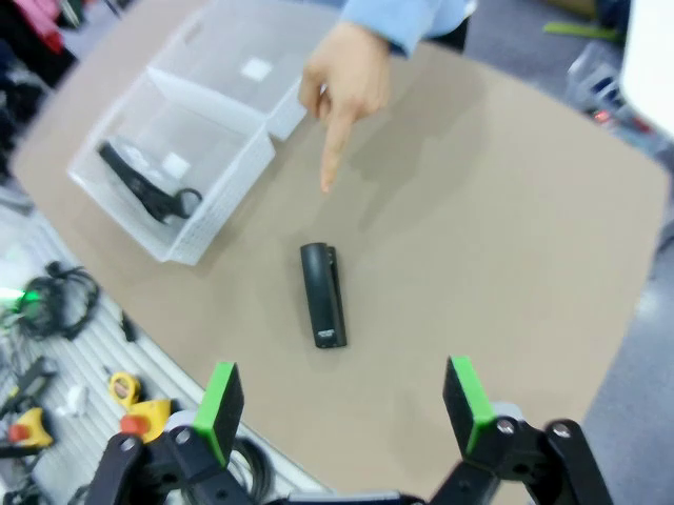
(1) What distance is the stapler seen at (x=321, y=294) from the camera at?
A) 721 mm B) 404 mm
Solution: B) 404 mm
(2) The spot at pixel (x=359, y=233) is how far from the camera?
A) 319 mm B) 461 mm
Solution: B) 461 mm
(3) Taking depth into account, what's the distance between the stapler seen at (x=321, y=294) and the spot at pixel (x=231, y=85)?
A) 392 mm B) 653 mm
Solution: A) 392 mm
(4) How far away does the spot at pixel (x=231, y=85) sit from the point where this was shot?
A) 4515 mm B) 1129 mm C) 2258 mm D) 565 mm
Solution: D) 565 mm
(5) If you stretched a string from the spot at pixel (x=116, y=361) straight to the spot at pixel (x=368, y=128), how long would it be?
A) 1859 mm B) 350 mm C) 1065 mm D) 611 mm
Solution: D) 611 mm
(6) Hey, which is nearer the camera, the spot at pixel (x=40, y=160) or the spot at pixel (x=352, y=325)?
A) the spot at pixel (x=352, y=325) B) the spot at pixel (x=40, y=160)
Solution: A) the spot at pixel (x=352, y=325)
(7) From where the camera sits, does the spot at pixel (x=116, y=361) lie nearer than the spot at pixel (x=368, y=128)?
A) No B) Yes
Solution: A) No
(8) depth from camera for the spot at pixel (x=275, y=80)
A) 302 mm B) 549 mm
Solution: B) 549 mm
